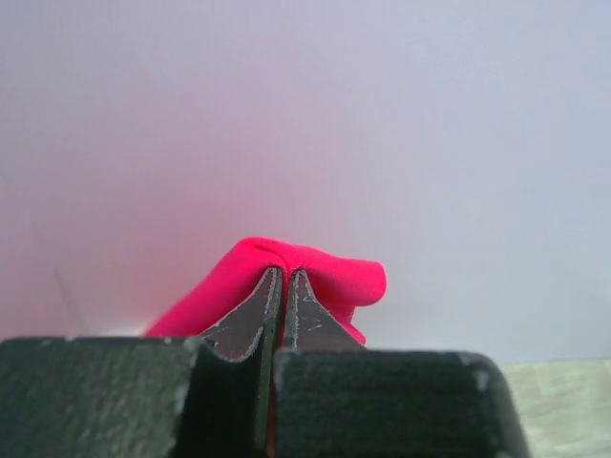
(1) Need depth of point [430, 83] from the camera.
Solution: 252 millimetres
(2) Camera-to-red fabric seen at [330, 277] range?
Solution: 164 millimetres
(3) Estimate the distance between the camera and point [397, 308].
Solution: 468 millimetres
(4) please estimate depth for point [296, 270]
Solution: 144 millimetres
